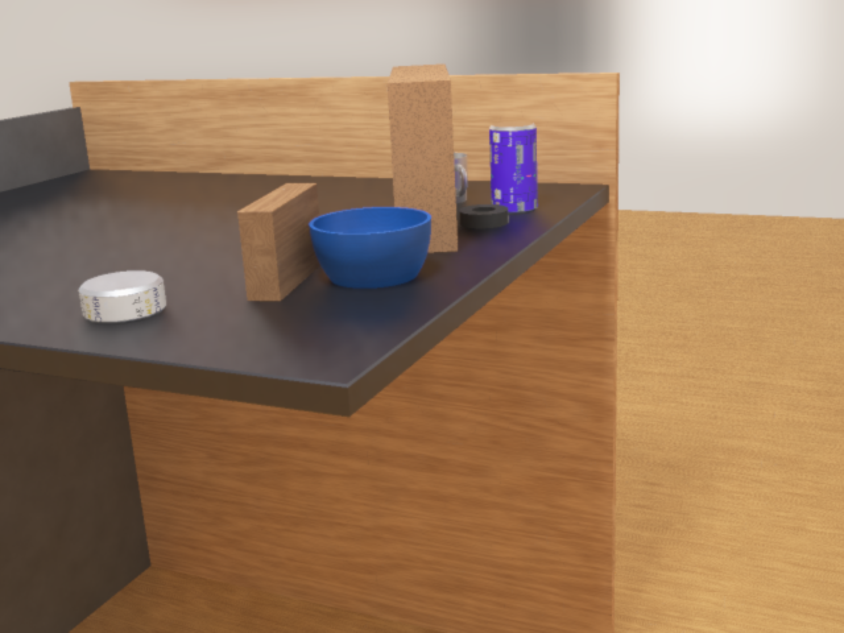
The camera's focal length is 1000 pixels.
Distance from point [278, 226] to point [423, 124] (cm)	23.7
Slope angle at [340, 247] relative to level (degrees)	84
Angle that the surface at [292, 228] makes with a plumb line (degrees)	0
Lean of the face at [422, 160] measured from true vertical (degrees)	0
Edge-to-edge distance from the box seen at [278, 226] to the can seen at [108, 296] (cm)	8.5
